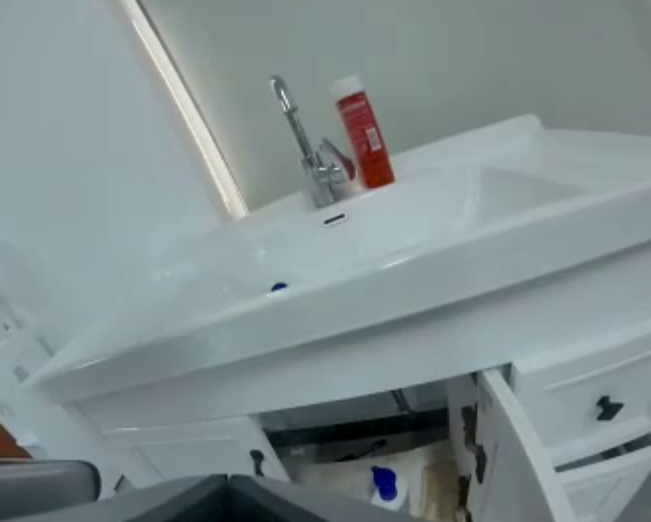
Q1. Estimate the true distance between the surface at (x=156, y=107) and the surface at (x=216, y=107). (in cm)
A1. 18.2 centimeters

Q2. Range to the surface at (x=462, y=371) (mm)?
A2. 295 millimeters

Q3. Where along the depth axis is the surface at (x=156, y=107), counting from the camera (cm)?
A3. 66.6 centimeters

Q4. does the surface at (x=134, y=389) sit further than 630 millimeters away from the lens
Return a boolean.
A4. false

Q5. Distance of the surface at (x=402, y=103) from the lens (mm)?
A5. 815 millimeters

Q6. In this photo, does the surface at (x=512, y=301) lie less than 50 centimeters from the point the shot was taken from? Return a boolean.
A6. true

